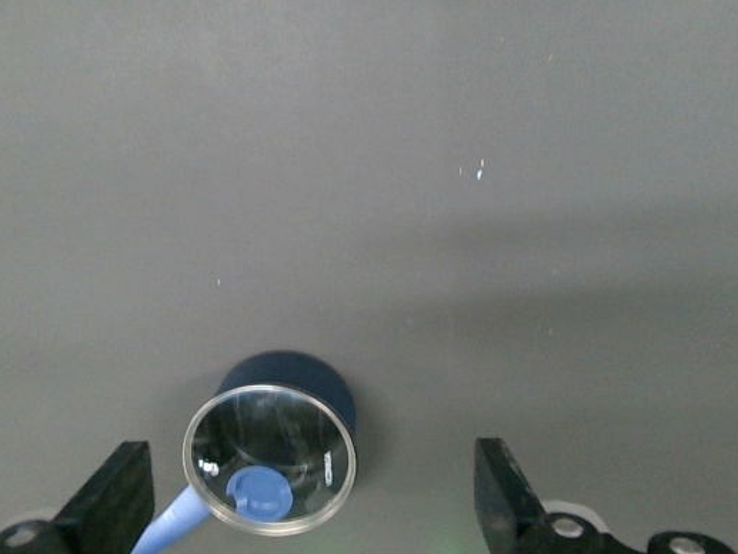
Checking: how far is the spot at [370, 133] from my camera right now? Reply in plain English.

521 mm, roughly.

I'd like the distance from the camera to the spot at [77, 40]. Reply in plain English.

I'd estimate 499 mm.

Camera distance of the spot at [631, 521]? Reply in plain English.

I'd estimate 654 mm.

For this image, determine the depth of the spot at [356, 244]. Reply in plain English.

Estimated at 556 mm.

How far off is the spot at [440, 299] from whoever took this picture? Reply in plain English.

Roughly 572 mm.

